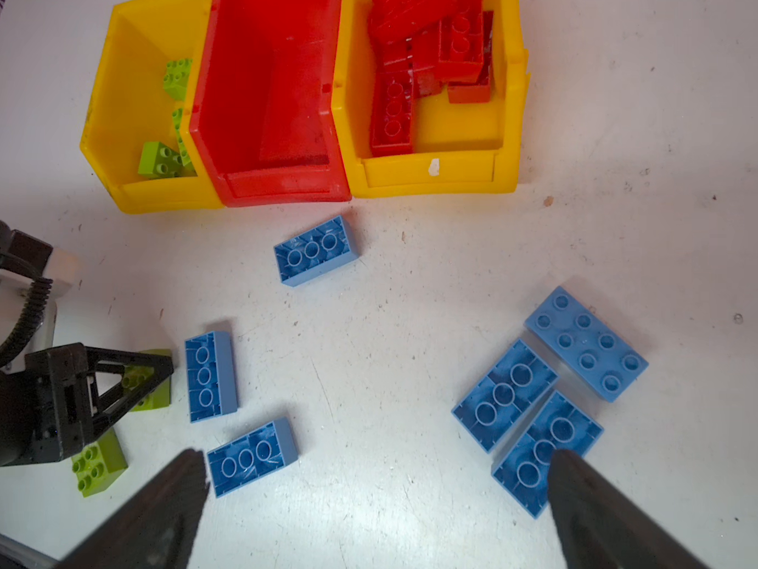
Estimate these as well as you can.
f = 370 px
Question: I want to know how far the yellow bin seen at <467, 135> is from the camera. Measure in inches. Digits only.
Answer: 11.7

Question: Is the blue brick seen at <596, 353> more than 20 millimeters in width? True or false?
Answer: True.

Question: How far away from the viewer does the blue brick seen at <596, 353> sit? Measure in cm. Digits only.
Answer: 22.4

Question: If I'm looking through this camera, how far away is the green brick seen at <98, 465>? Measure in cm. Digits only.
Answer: 32.0

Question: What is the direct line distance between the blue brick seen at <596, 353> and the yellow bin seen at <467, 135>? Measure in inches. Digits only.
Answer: 6.9

